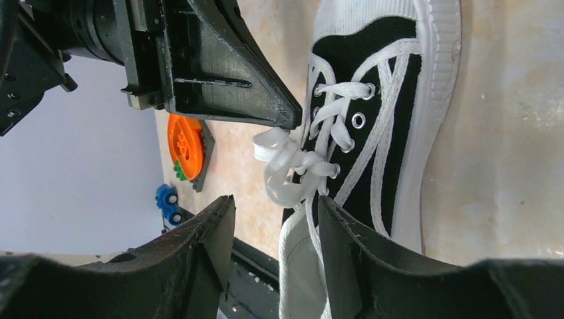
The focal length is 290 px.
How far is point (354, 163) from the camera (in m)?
0.15
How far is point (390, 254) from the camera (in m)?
0.07
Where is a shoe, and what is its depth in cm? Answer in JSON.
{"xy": [382, 70], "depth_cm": 14.0}
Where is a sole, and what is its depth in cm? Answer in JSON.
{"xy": [439, 21], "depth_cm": 13.6}
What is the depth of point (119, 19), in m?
0.16
